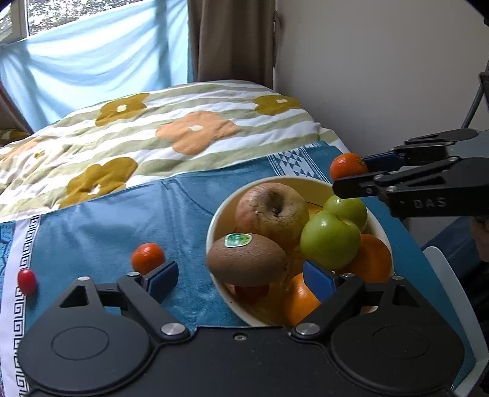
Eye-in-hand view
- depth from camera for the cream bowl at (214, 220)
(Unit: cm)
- About 23.3 cm.
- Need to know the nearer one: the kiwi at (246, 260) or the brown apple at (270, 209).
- The kiwi.
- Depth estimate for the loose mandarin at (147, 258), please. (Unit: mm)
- About 208 mm.
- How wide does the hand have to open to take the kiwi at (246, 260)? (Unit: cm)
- About 4.2 cm.
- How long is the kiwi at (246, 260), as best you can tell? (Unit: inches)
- About 2.5 in.
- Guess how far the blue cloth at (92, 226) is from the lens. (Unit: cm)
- About 26.1 cm.
